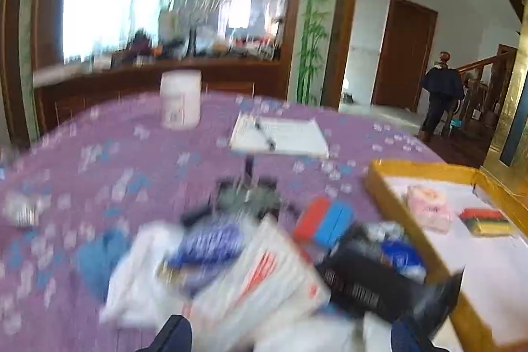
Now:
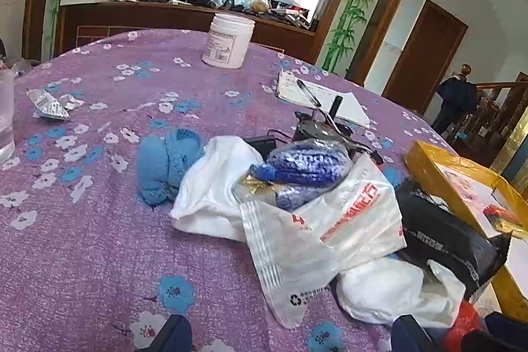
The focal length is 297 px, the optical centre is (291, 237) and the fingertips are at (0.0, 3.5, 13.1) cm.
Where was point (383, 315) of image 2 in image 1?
out of view
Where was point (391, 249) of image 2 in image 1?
[307, 310]
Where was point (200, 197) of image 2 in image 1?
[121, 296]
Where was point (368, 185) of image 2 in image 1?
[265, 254]
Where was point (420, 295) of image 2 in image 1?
out of view
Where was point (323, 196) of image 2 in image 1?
[224, 273]
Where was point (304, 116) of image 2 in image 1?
[224, 184]
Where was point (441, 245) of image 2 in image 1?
[373, 294]
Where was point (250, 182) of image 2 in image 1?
[166, 269]
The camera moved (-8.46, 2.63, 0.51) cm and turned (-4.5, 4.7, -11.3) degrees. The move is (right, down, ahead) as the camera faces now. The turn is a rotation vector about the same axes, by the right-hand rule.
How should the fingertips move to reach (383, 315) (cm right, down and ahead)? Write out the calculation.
In image 1: out of view, so can't triangulate
Estimated depth ≈ 16.7 cm
Right of the camera ≈ 5.5 cm
Down from the camera ≈ 4.6 cm
Offset = (right, down, depth) − fingertips = (5.5, 4.6, 16.7) − (0.0, 3.5, 13.1) = (5.5, 1.1, 3.6) cm
Between the fingers? no
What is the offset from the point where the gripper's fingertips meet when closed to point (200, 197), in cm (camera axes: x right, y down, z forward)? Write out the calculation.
In image 1: (121, 296)
Lens distortion: too large to triangulate
Estimated depth ≈ 16.9 cm
Right of the camera ≈ -5.4 cm
Down from the camera ≈ -2.4 cm
Offset = (right, down, depth) − fingertips = (-5.4, -2.4, 16.9) − (0.0, 3.5, 13.1) = (-5.4, -5.9, 3.8) cm
Between the fingers? no
